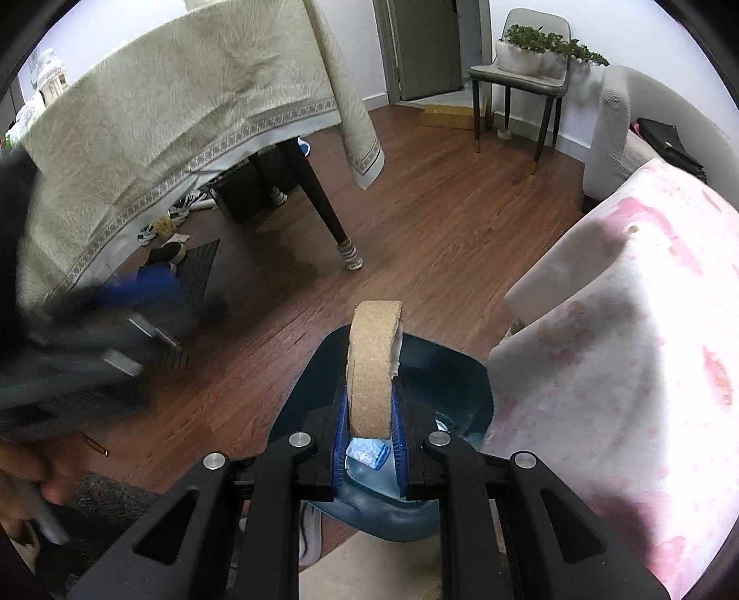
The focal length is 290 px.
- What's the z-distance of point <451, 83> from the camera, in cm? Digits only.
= 189.9
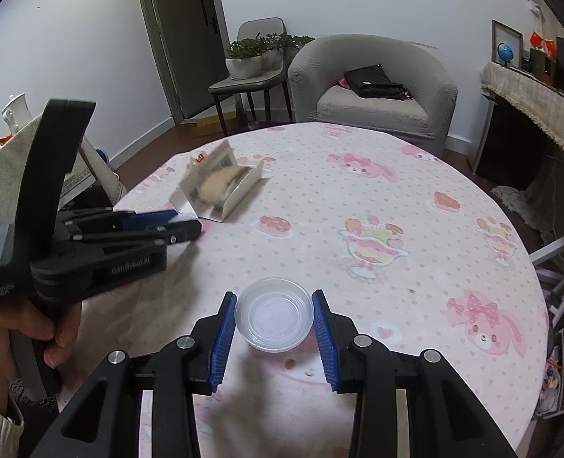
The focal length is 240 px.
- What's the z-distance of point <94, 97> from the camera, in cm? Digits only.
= 123.7
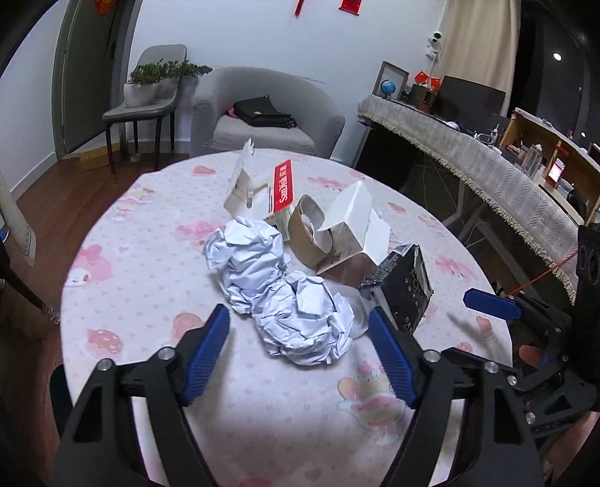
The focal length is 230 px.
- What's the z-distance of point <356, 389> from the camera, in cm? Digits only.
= 12.1
